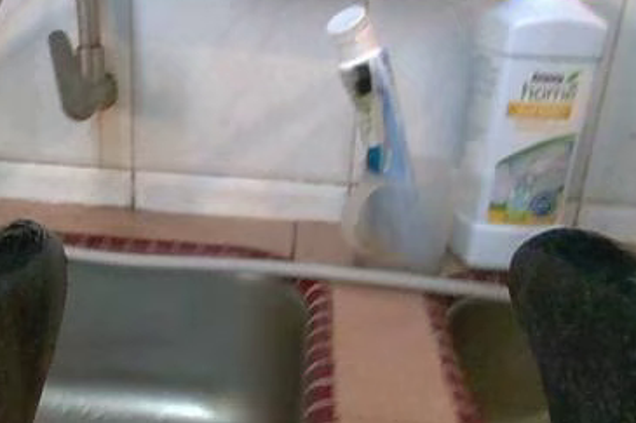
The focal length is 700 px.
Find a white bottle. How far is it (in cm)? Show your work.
Location: (541, 40)
Edge pixels: (472, 102), (583, 124)
Apparent size = sqrt((583 - 472)^2 + (124 - 102)^2) = 113 px
Actual size: about 7.8 cm
Distance from the camera = focal length * actual size / apparent size = 700 * 7.8 / 113 = 48.3 cm
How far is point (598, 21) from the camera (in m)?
0.47
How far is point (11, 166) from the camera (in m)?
0.64
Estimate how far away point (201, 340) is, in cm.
57.0
